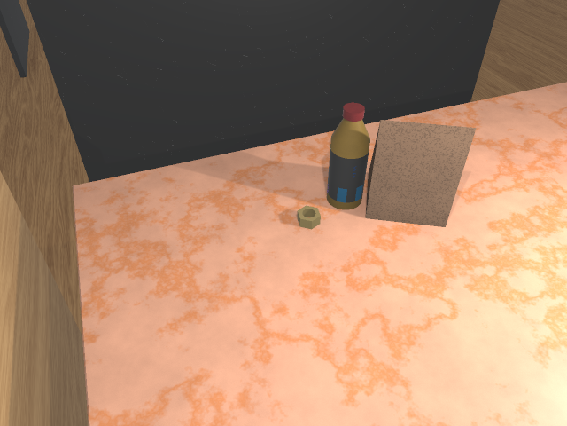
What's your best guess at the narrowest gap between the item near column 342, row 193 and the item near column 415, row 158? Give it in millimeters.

7

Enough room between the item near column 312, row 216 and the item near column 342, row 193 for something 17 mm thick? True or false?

True.

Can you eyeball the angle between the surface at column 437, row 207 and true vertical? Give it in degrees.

0

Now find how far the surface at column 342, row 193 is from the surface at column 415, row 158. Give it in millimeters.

128

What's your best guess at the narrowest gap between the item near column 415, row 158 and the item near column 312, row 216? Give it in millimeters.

72

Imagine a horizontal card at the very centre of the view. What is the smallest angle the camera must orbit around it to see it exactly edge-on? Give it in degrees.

42

